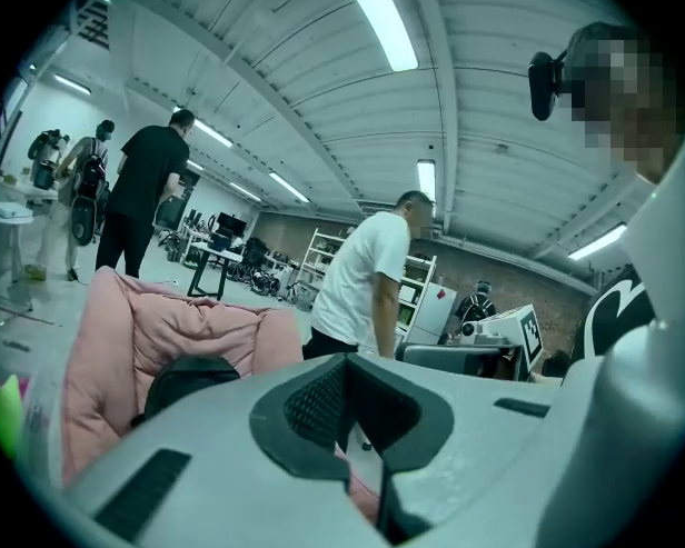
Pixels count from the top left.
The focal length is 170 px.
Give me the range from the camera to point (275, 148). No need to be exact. Somewhere near 2.7 metres.
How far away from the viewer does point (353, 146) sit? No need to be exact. The depth is 2.2 metres.
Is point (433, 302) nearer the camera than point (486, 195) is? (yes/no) no
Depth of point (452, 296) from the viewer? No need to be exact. It's about 2.7 metres away.
